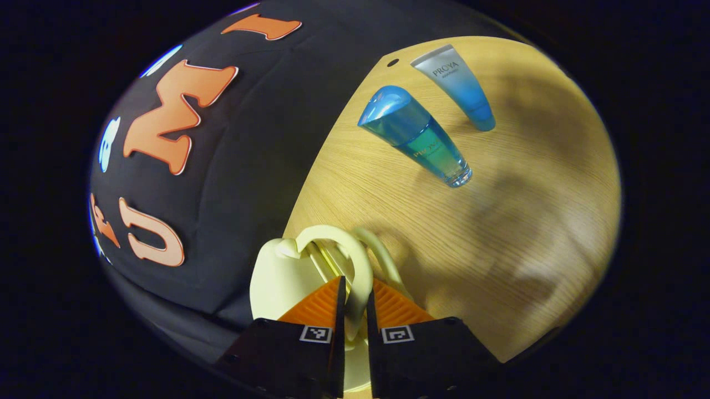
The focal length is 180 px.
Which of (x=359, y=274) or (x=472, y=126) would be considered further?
(x=472, y=126)

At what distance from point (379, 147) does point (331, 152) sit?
0.692ft

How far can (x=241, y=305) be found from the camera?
0.59 metres

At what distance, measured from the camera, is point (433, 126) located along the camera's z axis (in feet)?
0.36

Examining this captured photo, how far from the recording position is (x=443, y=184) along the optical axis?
8.04 inches

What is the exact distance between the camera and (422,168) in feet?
0.78

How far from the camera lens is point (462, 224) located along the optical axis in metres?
0.17

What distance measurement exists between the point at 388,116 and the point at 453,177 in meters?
0.11

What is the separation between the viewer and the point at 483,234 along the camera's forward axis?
147 mm

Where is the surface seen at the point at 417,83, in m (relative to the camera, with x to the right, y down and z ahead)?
(0.134, -0.285, 0.276)

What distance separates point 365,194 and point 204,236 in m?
0.57

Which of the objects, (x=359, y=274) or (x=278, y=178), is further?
(x=278, y=178)

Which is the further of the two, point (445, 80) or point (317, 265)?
point (317, 265)

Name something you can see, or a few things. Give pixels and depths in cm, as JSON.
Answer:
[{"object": "blue-green bottle", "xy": [417, 139], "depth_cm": 11.5}, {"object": "blue tube", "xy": [458, 86], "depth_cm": 11.2}]

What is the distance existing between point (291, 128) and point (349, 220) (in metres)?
0.40

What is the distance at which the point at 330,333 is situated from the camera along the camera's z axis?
2.41 inches

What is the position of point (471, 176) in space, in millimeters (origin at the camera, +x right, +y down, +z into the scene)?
(138, -35, 173)

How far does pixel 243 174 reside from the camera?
0.47m
